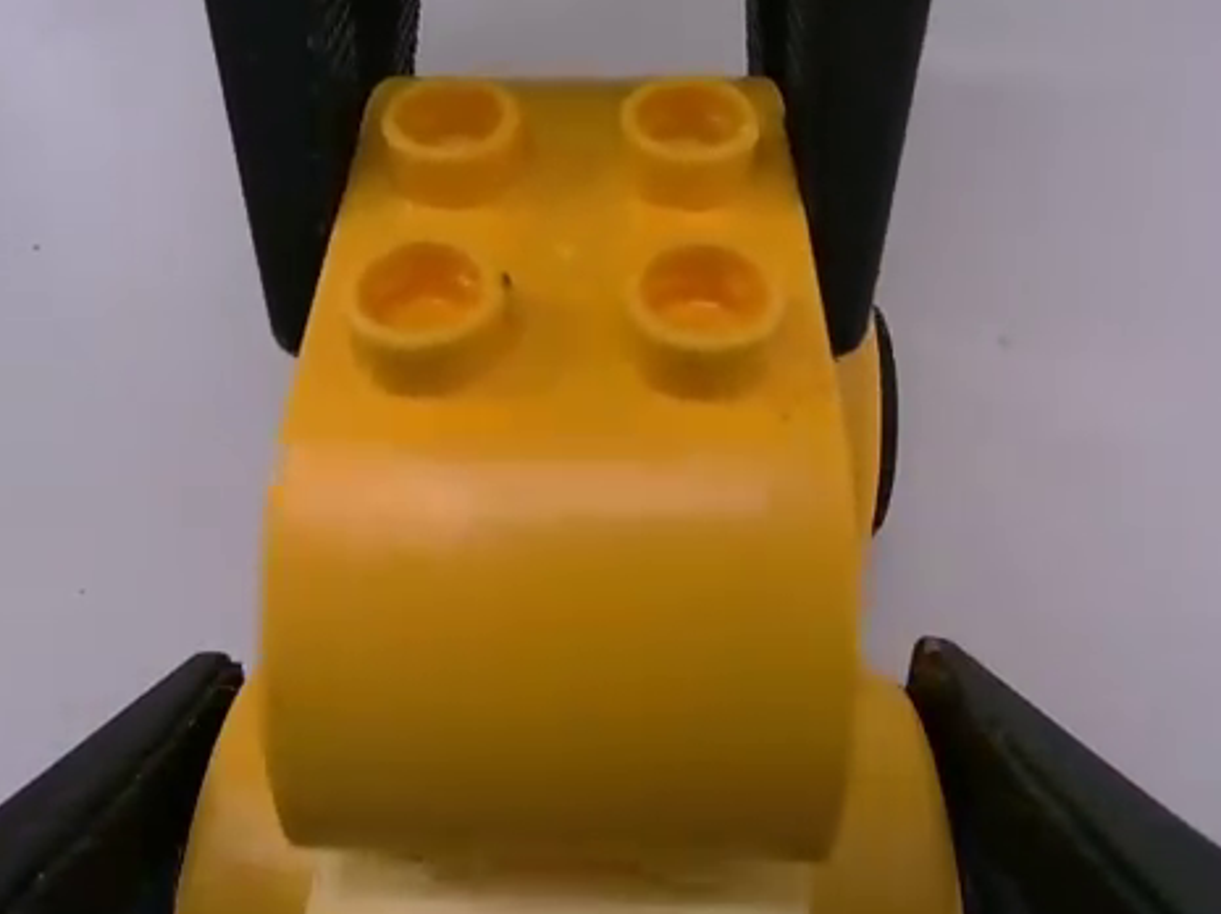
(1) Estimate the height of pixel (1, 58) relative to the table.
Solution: It's 0.0 in up.
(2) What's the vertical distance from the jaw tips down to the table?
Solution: The tips are 0.6 in up.
